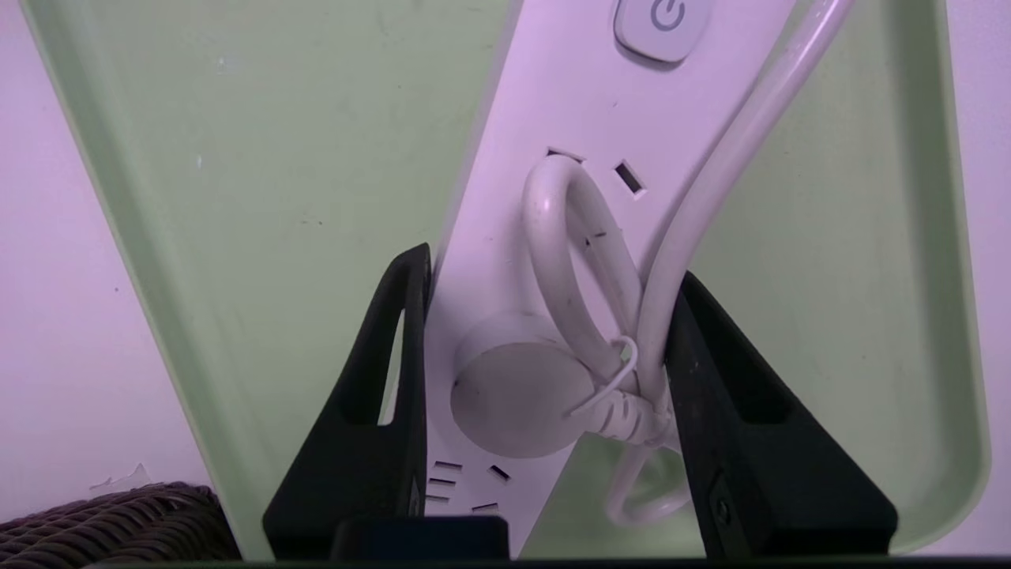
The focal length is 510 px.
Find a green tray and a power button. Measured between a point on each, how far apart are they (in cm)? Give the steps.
Green tray: at (272, 115), depth ≈ 17.3 cm
Power button: at (658, 24), depth ≈ 10.0 cm
Difference in the image plane ≈ 11.0 cm
Depth difference = 17.3 − 10.0 = 7.3 cm
Total distance = √(difference in the image plane² + depth difference²) = √(11.0² + 7.3²) = 13.2 cm
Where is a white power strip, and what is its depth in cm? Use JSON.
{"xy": [602, 105], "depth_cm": 10.6}
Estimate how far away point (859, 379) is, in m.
0.167
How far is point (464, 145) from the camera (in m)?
0.166
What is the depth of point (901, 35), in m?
0.144
